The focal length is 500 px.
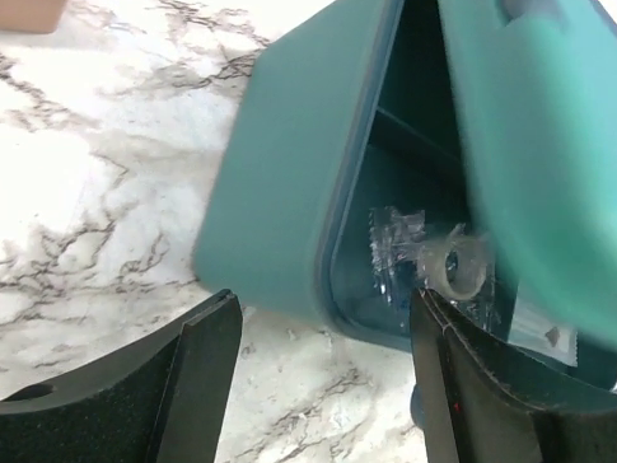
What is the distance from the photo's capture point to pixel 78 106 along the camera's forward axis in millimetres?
238

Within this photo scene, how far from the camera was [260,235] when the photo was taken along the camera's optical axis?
0.203m

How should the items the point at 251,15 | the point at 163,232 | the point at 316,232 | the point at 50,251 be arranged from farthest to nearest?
1. the point at 251,15
2. the point at 163,232
3. the point at 50,251
4. the point at 316,232

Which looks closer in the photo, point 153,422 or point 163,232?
point 153,422

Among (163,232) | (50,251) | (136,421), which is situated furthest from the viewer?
(163,232)

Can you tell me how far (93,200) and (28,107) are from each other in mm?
48

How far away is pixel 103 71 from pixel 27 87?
0.033 m

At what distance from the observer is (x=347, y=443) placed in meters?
0.320

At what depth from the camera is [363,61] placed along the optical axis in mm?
178

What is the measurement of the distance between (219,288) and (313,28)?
0.129 m

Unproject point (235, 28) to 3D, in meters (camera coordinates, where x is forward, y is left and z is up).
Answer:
(0.282, 0.040, 0.113)

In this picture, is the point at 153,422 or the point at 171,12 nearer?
the point at 153,422

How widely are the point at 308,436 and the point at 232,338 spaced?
0.193 m

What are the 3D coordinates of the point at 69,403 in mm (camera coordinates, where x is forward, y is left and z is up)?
(67, 31, -23)

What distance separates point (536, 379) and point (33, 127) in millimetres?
230

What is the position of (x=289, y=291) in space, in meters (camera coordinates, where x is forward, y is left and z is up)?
(0.175, 0.006, -0.021)

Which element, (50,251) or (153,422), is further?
(50,251)

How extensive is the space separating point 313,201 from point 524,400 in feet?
0.387

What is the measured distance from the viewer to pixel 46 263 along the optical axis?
23.1cm

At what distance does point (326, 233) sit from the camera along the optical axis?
0.527 feet

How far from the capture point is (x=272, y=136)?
22.5cm

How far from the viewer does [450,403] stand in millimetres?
93

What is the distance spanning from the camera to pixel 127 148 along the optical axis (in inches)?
9.85
